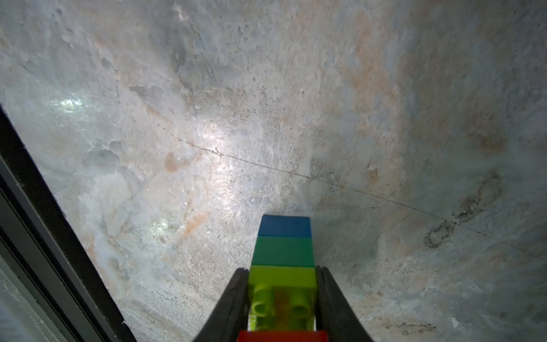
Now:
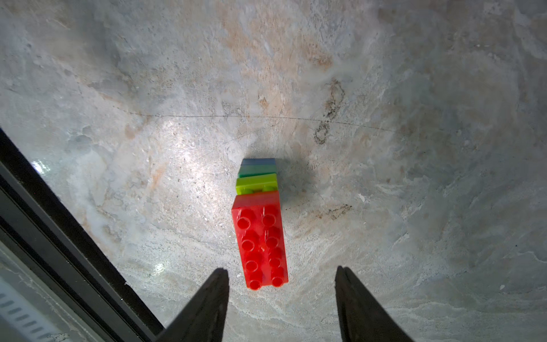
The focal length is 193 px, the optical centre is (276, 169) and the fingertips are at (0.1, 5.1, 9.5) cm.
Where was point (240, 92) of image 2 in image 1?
[344, 152]
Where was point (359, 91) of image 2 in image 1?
[523, 197]
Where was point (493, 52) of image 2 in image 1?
out of view
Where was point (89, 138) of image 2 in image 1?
[117, 156]
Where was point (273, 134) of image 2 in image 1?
[368, 219]
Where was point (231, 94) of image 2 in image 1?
[330, 151]
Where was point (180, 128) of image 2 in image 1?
[241, 176]
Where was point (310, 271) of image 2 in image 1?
out of view
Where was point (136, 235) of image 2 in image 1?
[149, 279]
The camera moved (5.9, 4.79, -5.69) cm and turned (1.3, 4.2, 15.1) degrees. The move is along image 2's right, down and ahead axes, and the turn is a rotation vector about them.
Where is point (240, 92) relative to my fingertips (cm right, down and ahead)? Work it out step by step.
Match in image 1: (344, 152)
Lens distortion: small
With the camera's turn undone = (344, 152) rotated by (-1.3, -4.2, -15.1) degrees = (322, 142)
Shift in x = 322 - 240 = 82 px
Pixels from centre = 322 - 276 = 46 px
Depth = (focal length × move right - pixels from centre × move ahead) / shift = (193 × 5.9 - 46 × (-5.69)) / 82 = (1138.7 - (-261.74)) / 82 = 1400.44 / 82 = 17.1 cm
Right of the camera ≈ -3.2 cm
Down from the camera ≈ -6.4 cm
From the fingertips = (right, down, depth) - fingertips = (-3.2, -6.4, 17.1) - (0.1, 5.1, 9.5) = (-3.3, -11.5, 7.6) cm
Between the fingers? no
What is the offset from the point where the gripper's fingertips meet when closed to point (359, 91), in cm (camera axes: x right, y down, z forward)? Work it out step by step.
Match in image 1: (523, 197)
Lens distortion: small
With the camera's turn undone = (523, 197) rotated by (-1.3, -4.2, -15.1) degrees = (488, 141)
Shift in x = 488 - 359 = 129 px
Pixels from centre = 488 - 276 = 212 px
Depth = (focal length × move right - pixels from centre × move ahead) / shift = (193 × 5.9 - 212 × (-5.69)) / 129 = (1138.7 - (-1206.28)) / 129 = 2344.98 / 129 = 18.2 cm
Right of the camera ≈ 7.8 cm
Down from the camera ≈ -6.8 cm
From the fingertips = (right, down, depth) - fingertips = (7.8, -6.8, 18.2) - (0.1, 5.1, 9.5) = (7.7, -11.9, 8.7) cm
Between the fingers? no
